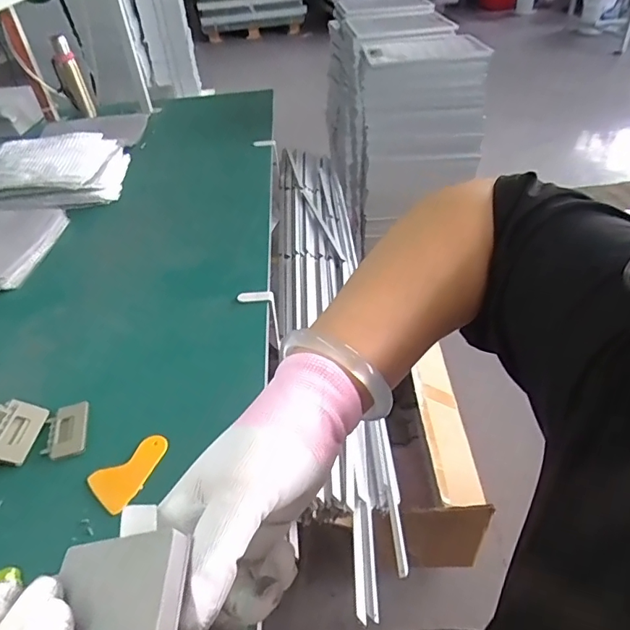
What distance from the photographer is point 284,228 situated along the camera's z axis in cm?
122.2

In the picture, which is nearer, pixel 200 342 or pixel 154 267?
pixel 200 342

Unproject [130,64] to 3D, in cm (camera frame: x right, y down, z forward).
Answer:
(-59.2, -80.4, 156.0)

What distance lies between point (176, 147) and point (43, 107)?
0.511 metres

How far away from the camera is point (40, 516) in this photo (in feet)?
1.911

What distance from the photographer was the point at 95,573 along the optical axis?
0.198m

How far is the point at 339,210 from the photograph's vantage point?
4.509ft

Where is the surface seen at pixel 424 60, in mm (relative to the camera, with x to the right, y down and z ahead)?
(304, -706, 1342)

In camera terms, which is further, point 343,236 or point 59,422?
point 343,236

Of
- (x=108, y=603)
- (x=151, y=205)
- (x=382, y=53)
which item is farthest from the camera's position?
(x=382, y=53)

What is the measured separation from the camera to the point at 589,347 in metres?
0.264

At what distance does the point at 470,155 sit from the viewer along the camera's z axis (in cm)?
142.9

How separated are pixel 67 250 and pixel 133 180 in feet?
1.069

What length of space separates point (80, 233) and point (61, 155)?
0.271m

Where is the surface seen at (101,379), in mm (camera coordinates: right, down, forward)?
(-321, 97, 737)

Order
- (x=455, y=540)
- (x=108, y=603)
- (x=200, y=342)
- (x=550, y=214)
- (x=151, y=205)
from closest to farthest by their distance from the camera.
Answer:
(x=108, y=603)
(x=550, y=214)
(x=200, y=342)
(x=455, y=540)
(x=151, y=205)

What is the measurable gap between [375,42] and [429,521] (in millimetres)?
1327

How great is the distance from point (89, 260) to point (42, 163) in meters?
0.361

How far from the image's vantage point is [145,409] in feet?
2.269

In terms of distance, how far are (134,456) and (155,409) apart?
78 millimetres

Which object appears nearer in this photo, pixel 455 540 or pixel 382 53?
pixel 455 540

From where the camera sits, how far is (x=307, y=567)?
3.981 feet

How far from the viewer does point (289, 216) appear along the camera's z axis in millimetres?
1262
